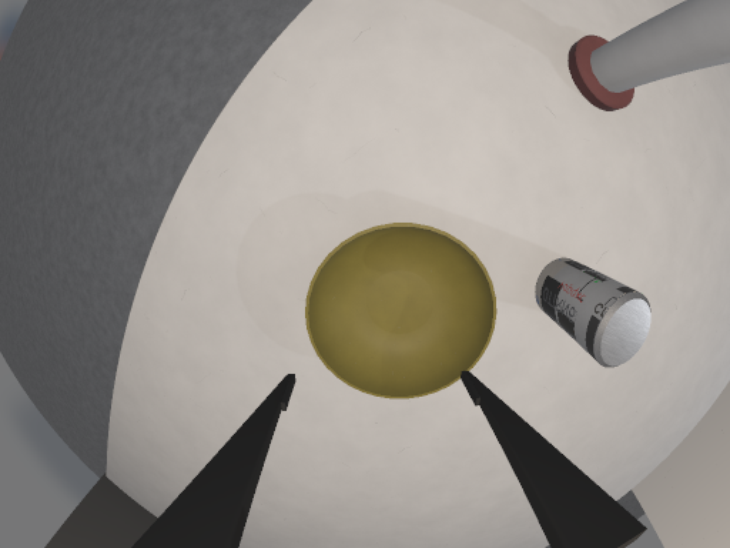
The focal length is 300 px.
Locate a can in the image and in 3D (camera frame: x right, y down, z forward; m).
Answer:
(595, 310), at (0.175, 0.028, 0.180)

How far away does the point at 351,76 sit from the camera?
24.6 cm

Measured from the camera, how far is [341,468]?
38.4cm

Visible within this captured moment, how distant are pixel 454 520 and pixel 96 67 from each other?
232.0 centimetres

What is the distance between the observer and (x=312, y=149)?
26.9cm

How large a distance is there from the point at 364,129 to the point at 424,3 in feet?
0.53

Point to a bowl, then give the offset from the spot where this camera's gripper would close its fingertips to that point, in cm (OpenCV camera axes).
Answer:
(401, 310), offset (2.9, -1.7, 15.2)

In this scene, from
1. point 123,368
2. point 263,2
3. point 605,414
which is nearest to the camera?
point 605,414

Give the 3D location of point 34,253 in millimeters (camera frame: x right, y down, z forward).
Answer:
(-2425, -152, 1229)

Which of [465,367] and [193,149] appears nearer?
[465,367]

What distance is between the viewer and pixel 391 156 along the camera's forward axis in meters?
0.27

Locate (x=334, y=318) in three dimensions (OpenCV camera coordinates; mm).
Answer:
(-30, 45, 295)

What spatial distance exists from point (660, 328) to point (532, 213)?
0.30 meters

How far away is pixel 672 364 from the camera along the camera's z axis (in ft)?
0.97

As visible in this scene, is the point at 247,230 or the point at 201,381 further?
the point at 201,381

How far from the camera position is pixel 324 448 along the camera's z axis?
37.3 cm

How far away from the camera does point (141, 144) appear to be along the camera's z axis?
986mm

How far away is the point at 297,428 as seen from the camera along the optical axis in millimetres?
366

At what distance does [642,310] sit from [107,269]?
1868 mm
